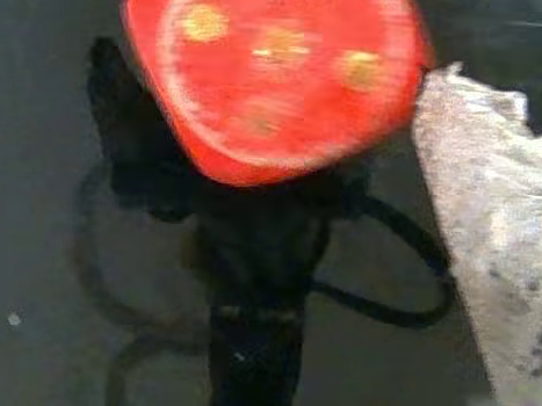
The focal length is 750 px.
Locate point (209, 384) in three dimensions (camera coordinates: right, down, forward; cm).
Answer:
(-1.8, 5.0, 21.2)

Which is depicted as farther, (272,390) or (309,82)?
(272,390)

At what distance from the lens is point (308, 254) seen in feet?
0.671

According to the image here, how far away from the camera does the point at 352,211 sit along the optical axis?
20.2 cm

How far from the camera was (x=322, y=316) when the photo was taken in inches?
8.20

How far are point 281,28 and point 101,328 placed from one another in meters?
0.106

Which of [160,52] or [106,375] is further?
[106,375]

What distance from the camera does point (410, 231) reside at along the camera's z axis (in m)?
0.203

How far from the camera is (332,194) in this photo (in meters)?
0.201

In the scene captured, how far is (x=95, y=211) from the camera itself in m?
0.202

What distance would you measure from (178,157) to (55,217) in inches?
1.52

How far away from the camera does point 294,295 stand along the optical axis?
0.207 meters

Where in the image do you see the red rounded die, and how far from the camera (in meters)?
[280, 37], 0.145 meters

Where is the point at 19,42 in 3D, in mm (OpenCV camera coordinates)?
(-68, -43, 192)

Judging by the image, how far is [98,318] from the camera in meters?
0.208

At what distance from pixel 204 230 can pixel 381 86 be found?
0.238 ft

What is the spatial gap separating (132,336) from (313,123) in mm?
92
